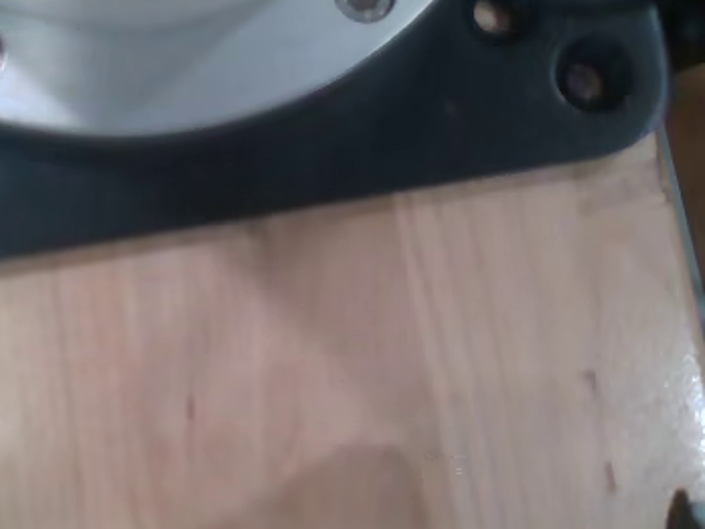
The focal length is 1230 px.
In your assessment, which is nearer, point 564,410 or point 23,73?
point 23,73

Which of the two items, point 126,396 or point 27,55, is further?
point 126,396

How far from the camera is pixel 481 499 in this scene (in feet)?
0.604

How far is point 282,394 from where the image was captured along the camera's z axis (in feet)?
0.595

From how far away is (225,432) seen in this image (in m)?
0.180

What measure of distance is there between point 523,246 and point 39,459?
0.077m

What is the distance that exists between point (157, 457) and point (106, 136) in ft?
0.158

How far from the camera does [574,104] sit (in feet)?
0.612

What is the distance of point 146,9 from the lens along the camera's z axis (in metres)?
0.125

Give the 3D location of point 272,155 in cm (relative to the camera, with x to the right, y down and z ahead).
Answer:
(-1.1, -1.5, 16.3)

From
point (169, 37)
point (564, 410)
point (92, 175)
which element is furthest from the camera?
point (564, 410)

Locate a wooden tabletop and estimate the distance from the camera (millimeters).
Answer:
[357, 378], 183 millimeters

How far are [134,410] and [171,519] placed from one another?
0.016 metres

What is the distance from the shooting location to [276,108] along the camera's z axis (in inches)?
6.38

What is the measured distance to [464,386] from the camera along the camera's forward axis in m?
0.185

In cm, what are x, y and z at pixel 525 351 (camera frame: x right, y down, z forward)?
(2.6, 1.3, 18.7)

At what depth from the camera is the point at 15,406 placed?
176 millimetres

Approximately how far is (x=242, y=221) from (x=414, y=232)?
0.085 ft
